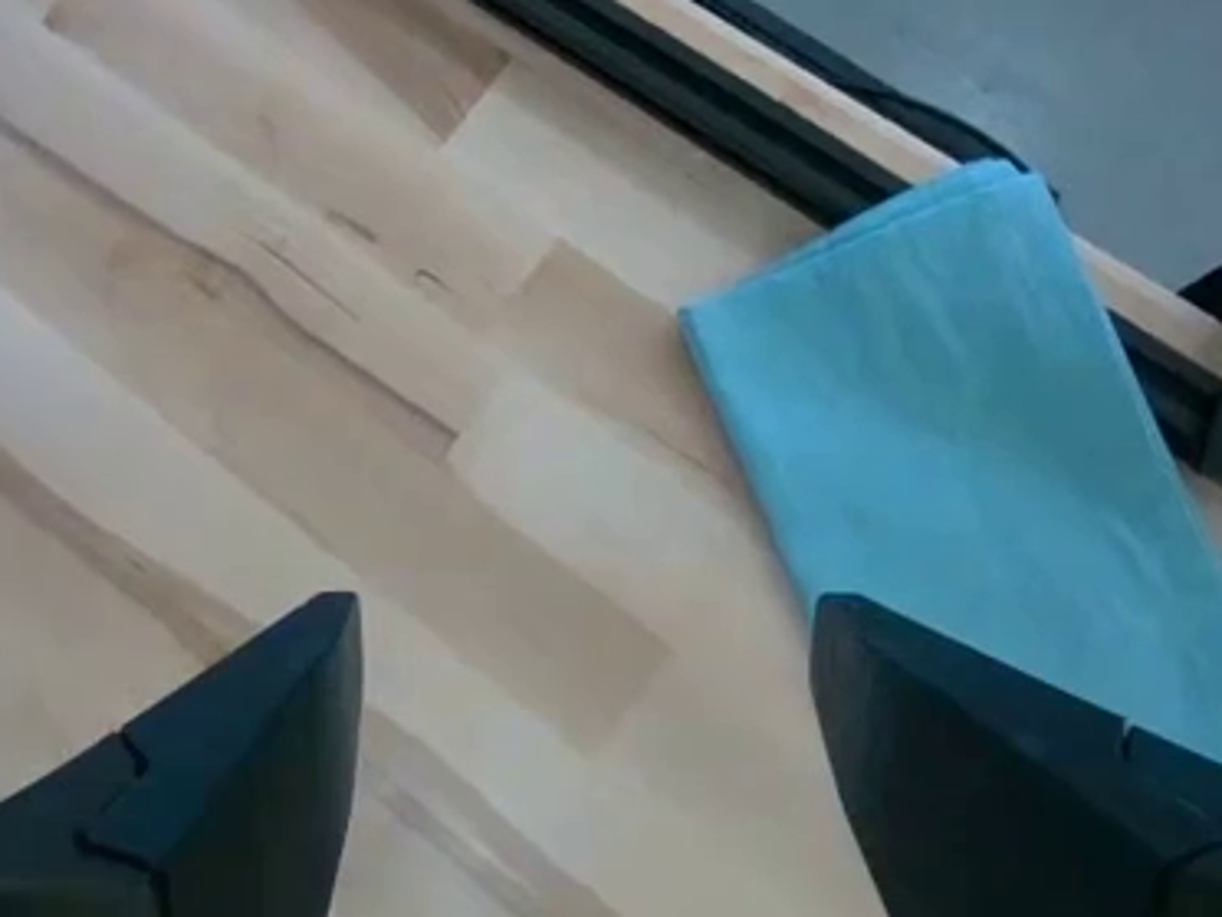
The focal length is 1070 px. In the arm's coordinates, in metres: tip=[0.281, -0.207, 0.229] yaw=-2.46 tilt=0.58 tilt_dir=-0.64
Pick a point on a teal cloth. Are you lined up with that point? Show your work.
Teal cloth: at (1013, 432)
Going straight down, the gripper lands at: (663, 660)
Gap right in the image ≈ 0.107 m
Gap up in the image ≈ 0.069 m
Image right, in the arm's axes = (cos(yaw), sin(yaw)) = (cos(-2.46), sin(-2.46)) = (-0.777, -0.630)
Image up, in the arm's axes = (-sin(yaw), cos(yaw)) = (0.630, -0.777)
Move = gap right · image right + gap up · image up = 0.107 · (-0.777, -0.630) + 0.069 · (0.630, -0.777) = (-0.040, -0.121) m
Target = tip + move = (0.281, -0.207) + (-0.040, -0.121) = (0.241, -0.328) m
Length of the move = √((-0.040)² + (-0.121)²) = 0.127 m
Lined up (within 0.02 m)? 0.127 ≥ 0.02, so no
